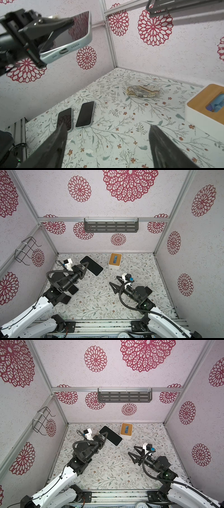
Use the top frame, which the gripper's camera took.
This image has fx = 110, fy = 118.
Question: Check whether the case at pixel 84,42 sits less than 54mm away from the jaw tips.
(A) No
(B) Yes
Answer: (A) No

